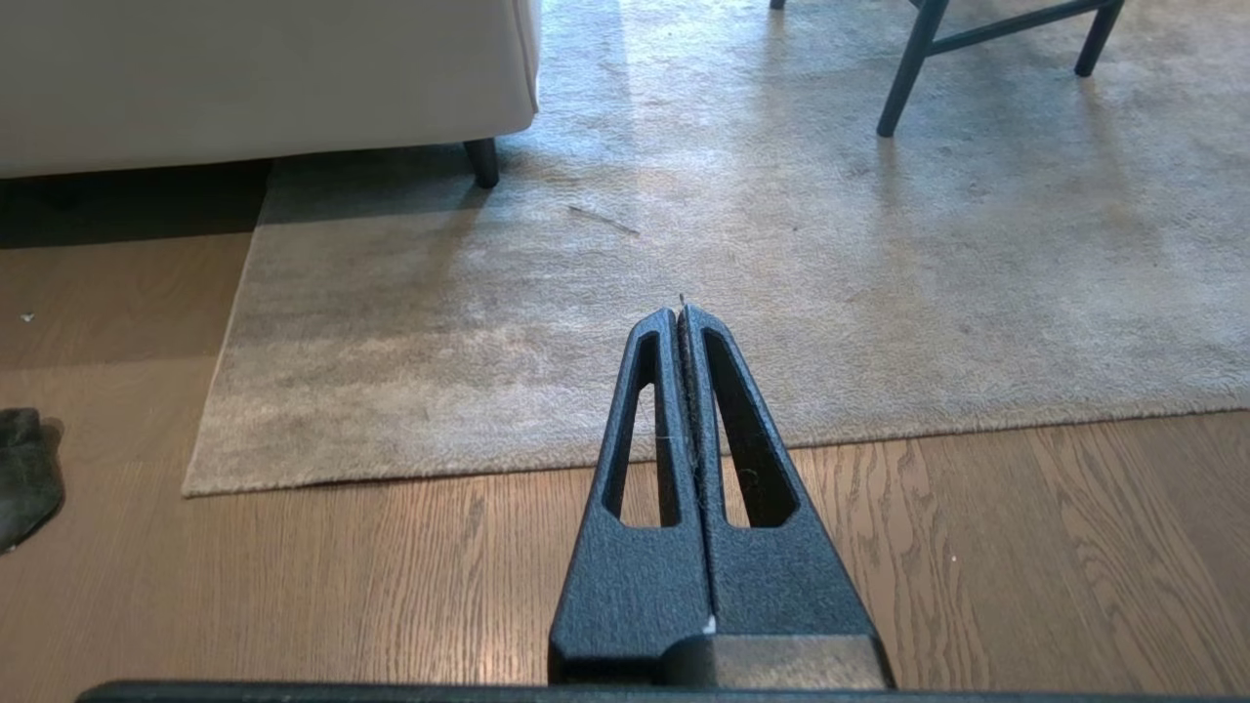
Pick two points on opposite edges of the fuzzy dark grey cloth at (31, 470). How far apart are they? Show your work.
Real size ≈ 14.5 cm
Opposite edges: (31, 408), (31, 532)
Apparent size = 532 - 408 = 124 px
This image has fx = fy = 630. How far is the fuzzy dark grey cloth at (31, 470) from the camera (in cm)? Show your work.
Distance = focal length * real size / apparent size = 630 * 14.5 / 124 = 73.7 cm
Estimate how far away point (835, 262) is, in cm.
84.3
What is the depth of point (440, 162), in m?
0.95
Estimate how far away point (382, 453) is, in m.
0.73
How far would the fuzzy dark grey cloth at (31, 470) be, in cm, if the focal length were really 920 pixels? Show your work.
Distance = focal length * real size / apparent size = 920 * 14.5 / 124 = 107.6 cm
